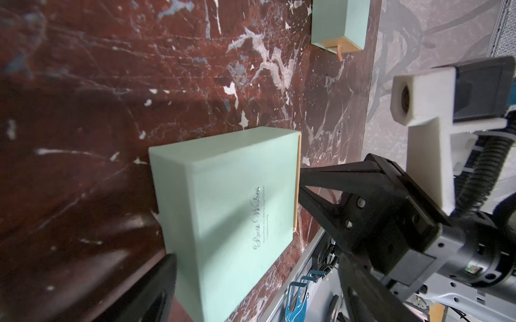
(1) What move in the plane at right angles to the fingers makes the tool tip face the box at [237, 217] head-on?
Solution: Left 1.0 cm / up 2.0 cm.
(2) tcp to the box at [237, 217] along the approach axis, how far
Solution: About 1.0 cm.
